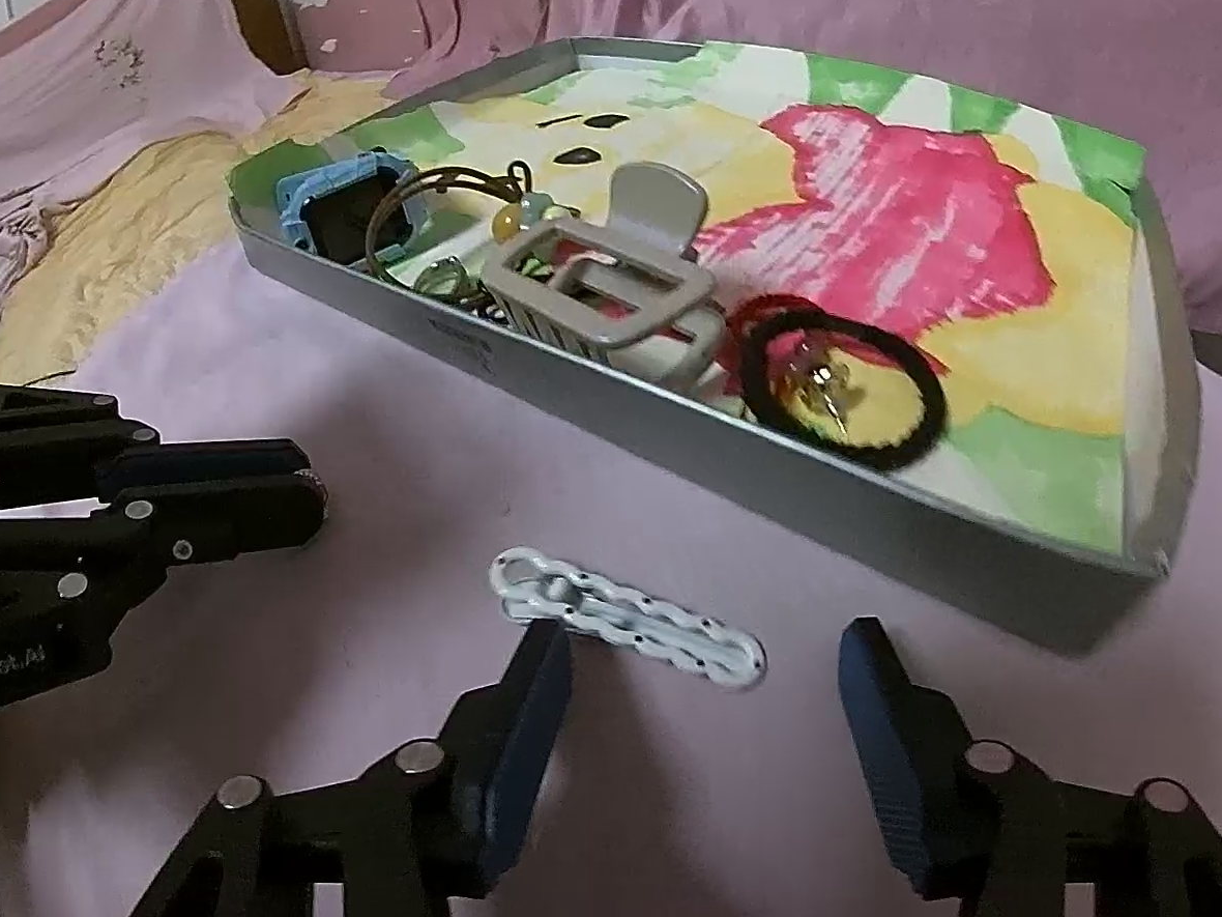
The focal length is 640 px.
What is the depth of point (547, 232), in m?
0.165
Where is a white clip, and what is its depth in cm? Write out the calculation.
Position in the image: (627, 619)
Opposite edges: (617, 649), (639, 590)
Apparent span = √((639 - 617)² + (649 - 590)²) = 63 px
Actual span ≈ 1.3 cm
Depth = focal length × actual span / apparent span = 640 × 1.3 / 63 = 13.2 cm
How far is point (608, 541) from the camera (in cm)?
14.1
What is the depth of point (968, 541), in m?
0.108
